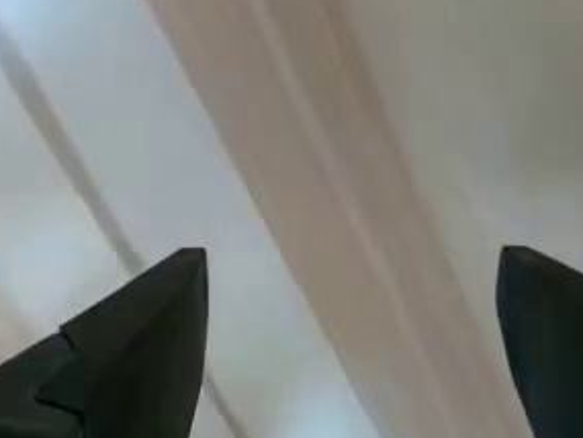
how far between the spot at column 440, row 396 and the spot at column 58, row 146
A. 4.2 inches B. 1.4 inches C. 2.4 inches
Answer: A.
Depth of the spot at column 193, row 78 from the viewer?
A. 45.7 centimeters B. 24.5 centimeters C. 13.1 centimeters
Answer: C.
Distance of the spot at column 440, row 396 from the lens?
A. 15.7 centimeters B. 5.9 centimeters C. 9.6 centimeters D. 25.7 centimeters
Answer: A.
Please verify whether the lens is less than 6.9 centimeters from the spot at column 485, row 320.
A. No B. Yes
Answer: A.
